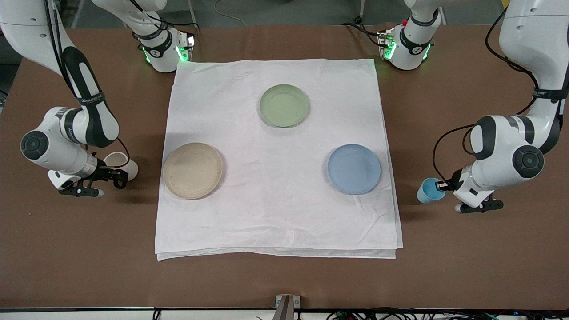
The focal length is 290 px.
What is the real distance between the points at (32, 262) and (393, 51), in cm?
158.7
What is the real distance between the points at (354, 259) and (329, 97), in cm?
64.9
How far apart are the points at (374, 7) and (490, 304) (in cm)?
232.9
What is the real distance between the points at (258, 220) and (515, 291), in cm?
88.0
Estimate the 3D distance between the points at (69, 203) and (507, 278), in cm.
156.6
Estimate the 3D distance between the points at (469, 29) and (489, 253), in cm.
99.5
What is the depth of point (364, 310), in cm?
95.6
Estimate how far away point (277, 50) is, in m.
1.315
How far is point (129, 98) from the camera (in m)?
1.254
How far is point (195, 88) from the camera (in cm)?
124.9
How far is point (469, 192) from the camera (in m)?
0.757
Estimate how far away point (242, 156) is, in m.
1.141
